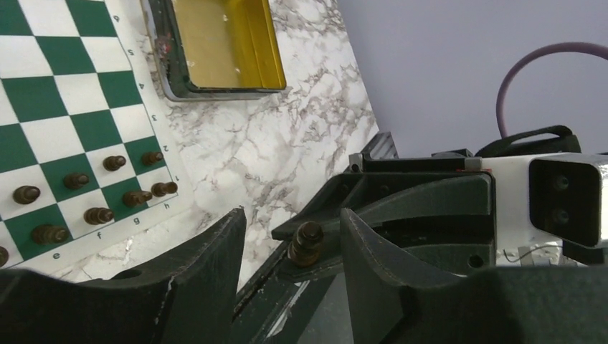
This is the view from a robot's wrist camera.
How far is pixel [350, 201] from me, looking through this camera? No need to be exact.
19 centimetres from the camera.
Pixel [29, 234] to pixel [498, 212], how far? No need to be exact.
The distance is about 36 centimetres.
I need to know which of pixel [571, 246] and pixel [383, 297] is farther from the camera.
That's pixel [571, 246].
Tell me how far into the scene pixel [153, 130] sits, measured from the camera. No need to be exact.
Maybe 36 centimetres.
